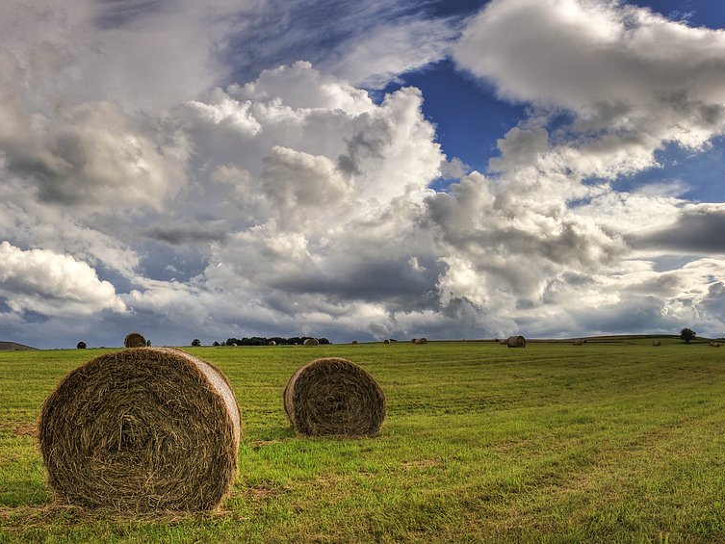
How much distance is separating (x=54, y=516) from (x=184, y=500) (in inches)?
68.1

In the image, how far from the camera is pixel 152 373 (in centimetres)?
752

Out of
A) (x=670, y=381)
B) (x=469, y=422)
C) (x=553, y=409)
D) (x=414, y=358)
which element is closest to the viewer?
(x=469, y=422)

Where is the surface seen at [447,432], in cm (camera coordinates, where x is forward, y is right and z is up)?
(1205, 204, -393)

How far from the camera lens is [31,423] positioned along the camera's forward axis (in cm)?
1316

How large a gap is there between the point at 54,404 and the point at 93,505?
64.7 inches

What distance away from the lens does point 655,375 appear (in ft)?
97.9

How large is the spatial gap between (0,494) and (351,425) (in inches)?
300

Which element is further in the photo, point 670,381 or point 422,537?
point 670,381

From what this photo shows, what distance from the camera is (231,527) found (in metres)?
6.23

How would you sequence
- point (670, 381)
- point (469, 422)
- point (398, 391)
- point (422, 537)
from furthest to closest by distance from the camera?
point (670, 381) > point (398, 391) > point (469, 422) > point (422, 537)

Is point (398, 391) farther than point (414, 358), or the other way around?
point (414, 358)

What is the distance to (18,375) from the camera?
76.2 feet

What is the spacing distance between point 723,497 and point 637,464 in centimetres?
189

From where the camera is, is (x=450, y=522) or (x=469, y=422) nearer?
(x=450, y=522)

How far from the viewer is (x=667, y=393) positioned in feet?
70.6

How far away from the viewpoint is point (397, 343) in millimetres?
65342

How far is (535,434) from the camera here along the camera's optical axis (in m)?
12.0

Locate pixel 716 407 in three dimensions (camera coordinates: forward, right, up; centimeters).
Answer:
(1632, 1128, -436)

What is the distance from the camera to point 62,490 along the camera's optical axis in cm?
709

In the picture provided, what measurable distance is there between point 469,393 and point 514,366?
1239 cm

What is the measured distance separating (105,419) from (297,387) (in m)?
5.94

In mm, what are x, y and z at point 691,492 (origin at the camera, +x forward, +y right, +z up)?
(7140, 4601, -3102)
